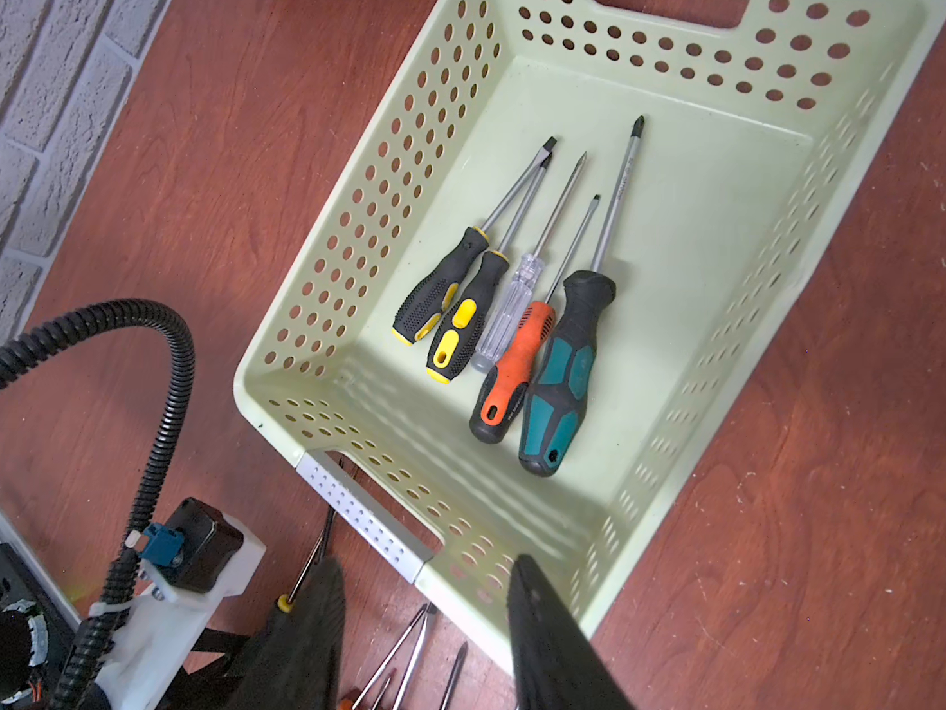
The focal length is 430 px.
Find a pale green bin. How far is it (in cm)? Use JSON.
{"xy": [874, 124], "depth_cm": 15.9}
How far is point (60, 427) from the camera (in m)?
0.431
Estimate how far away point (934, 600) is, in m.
0.189
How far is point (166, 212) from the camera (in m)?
0.435
